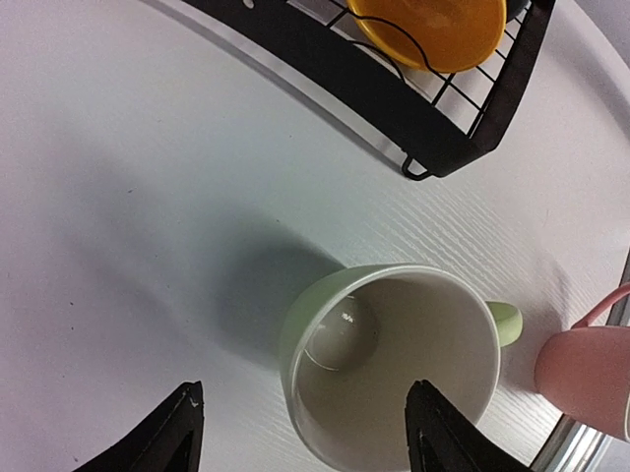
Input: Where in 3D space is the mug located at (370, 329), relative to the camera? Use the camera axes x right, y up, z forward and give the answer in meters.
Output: (0.040, -0.061, 0.198)
